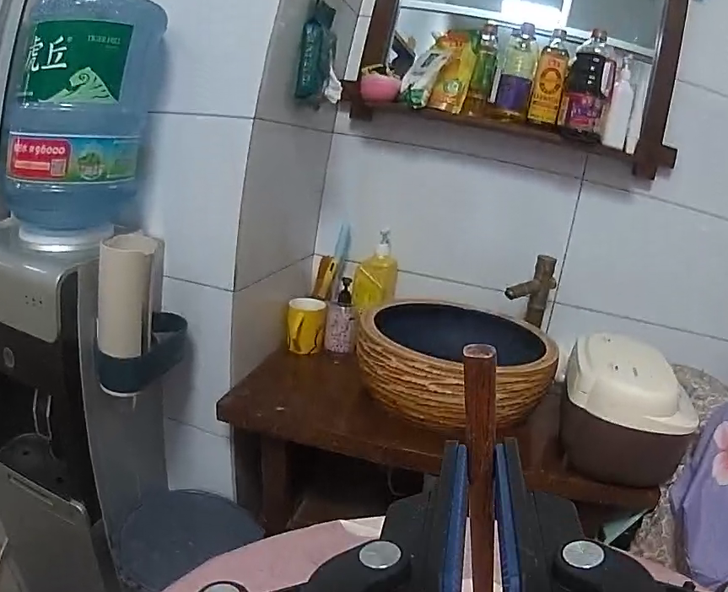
Input: camera distance: point (x=66, y=513) less than point (x=343, y=61)?
Output: Yep
Input: Point (x=111, y=212) or point (x=342, y=384): which one is farther away from the camera?
Output: Point (x=342, y=384)
Input: How far does the camera sit from point (x=397, y=335) in meters?
Output: About 1.054 m
Input: How far does point (x=342, y=384) sit from point (x=714, y=278) in meters?
Output: About 0.903 m
Input: What's the distance between point (x=66, y=513) and point (x=397, y=335) in meters?
Output: About 0.754 m
